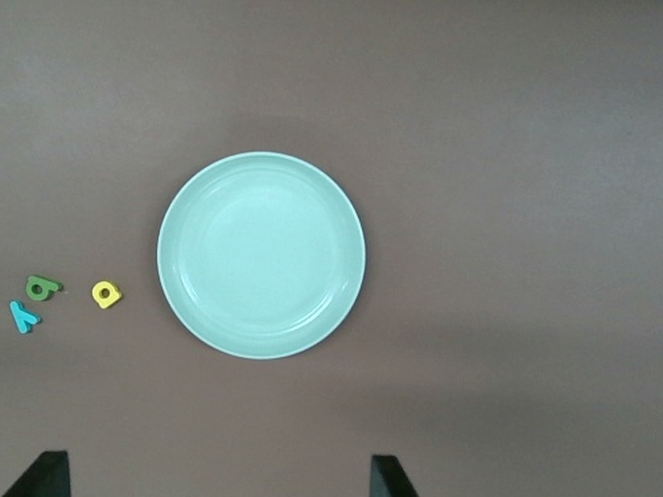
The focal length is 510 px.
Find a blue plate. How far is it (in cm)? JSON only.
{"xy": [262, 251], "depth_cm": 50.5}
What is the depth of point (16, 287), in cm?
53.0
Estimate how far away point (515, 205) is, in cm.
49.0
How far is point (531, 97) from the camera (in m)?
0.473
